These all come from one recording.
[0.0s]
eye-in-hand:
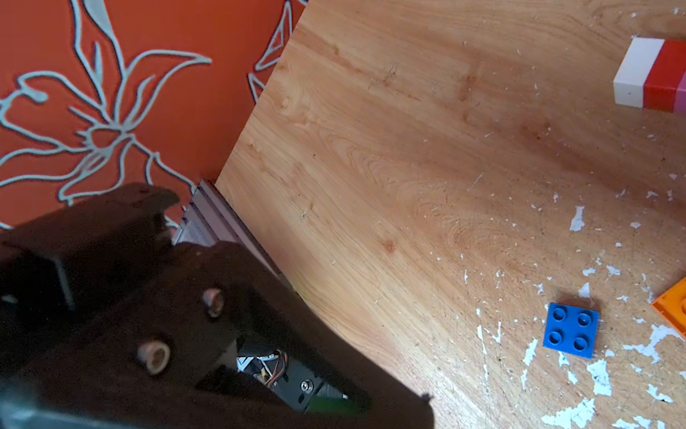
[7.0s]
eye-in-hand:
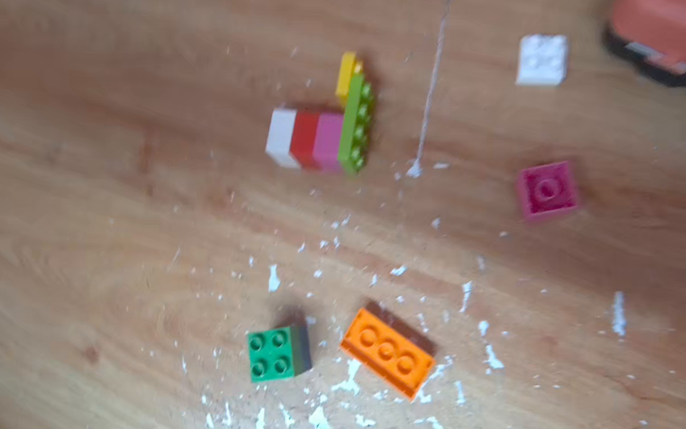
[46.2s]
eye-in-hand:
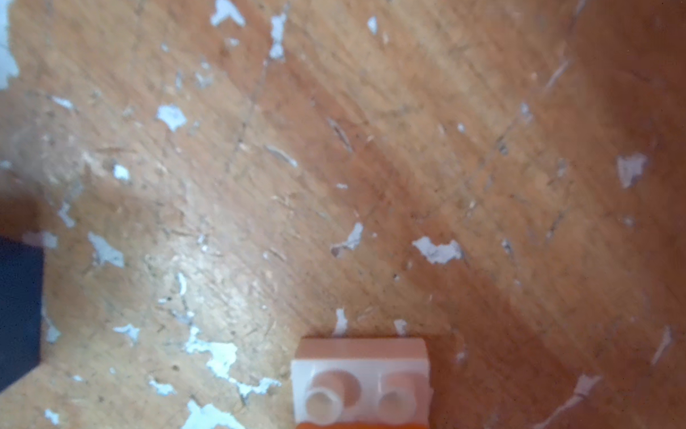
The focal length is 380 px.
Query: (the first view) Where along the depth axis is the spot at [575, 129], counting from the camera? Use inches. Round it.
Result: Roughly 12 in.
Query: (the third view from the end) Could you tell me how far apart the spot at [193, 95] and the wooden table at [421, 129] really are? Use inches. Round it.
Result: I get 15 in.
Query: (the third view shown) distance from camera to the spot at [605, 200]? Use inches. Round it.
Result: Estimated at 3 in.
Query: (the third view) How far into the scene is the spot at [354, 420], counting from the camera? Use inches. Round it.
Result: 3 in from the camera.
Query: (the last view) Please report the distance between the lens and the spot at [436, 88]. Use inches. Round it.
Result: About 3 in.
